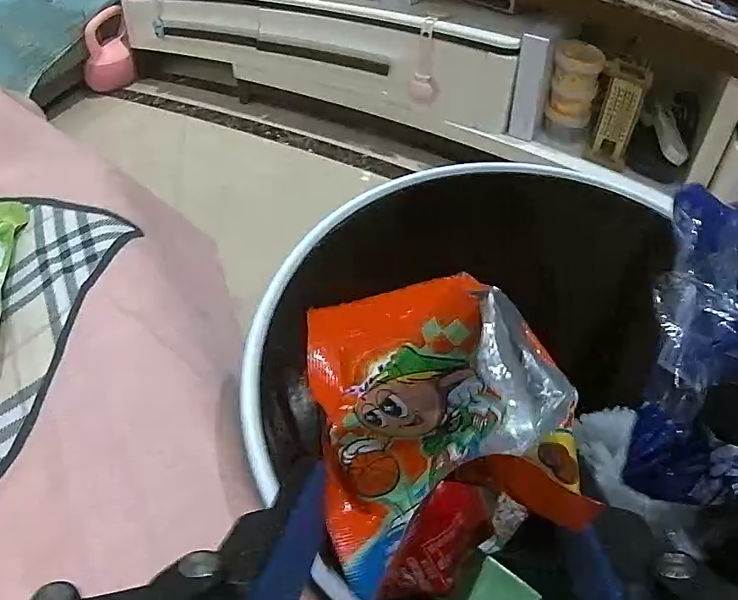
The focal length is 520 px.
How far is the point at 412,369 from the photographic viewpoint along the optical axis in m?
0.126

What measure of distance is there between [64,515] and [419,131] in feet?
3.404

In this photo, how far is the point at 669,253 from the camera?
20.5 centimetres

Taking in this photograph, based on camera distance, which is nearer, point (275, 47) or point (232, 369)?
point (232, 369)

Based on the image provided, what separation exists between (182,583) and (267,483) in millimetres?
56

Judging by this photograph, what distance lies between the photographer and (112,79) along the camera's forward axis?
135.7cm

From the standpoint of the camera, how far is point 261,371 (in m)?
0.151

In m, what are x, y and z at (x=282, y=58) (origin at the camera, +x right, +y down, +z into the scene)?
(-0.207, -0.545, 1.088)

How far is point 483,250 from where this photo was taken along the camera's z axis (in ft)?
0.770

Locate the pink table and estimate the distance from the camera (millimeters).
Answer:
[123, 455], 161 millimeters

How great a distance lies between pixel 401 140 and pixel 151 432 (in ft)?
3.384

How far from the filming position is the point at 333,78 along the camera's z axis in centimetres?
105.1

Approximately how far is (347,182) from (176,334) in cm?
87.9

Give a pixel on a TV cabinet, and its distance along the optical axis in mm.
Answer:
(334,32), 973 mm

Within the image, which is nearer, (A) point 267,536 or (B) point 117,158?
(A) point 267,536

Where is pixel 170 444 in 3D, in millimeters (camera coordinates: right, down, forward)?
(-68, 47, 163)

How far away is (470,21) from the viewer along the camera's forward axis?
0.865 meters

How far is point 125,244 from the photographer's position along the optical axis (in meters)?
0.228

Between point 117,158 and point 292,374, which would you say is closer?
point 292,374

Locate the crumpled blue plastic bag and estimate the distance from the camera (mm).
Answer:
(723, 320), 119 mm

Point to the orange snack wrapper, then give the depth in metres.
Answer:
(410, 404), 0.122 metres
